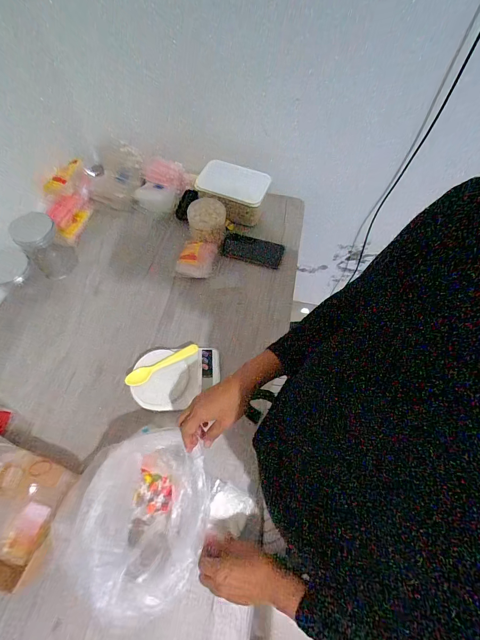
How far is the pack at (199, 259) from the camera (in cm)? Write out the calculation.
Edge pixels: (177, 260), (214, 260)
True size parallel to the image plane ≈ 9.5 cm
Size in the image = 214 − 177 = 37 px
Focal length ≈ 300 px
Distance = focal length × true size / size in the image = 300 × 9.5 / 37 = 77.0 cm
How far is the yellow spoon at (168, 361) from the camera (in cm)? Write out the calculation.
Edge pixels: (124, 383), (198, 346)
True size parallel to the image plane ≈ 17.0 cm
Size in the image = √((198 − 124)² + (383 − 346)²) = 83 px
Distance = focal length × true size / size in the image = 300 × 17.0 / 83 = 61.4 cm
